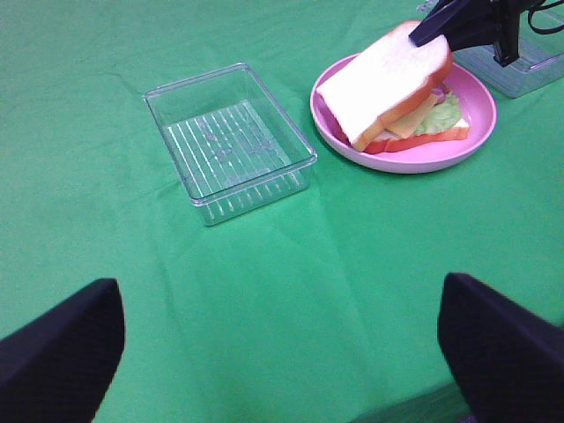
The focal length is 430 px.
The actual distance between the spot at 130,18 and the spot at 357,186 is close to 50.1 cm.
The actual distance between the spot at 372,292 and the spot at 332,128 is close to 21.0 cm.
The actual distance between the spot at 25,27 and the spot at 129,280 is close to 54.3 cm.
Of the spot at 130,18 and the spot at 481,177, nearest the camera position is the spot at 481,177.
